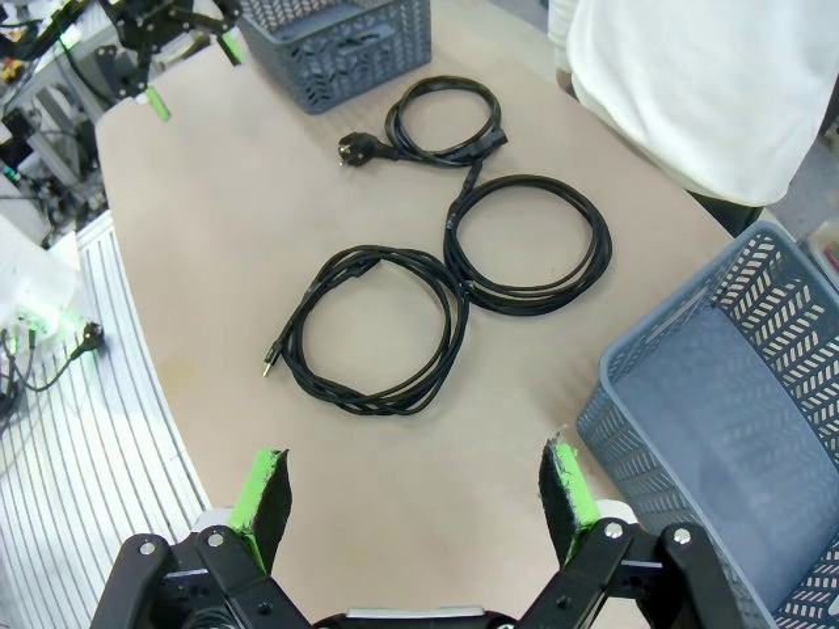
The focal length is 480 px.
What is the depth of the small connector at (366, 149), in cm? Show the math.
Actual size: about 6.4 cm
Opposite edges: (338, 149), (395, 149)
Size in the image = 395 - 338 = 57 px
Depth = focal length * actual size / size in the image = 480 * 6.4 / 57 = 53.9 cm
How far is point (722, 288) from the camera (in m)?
0.39
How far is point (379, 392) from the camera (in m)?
0.41
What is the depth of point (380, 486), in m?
0.38
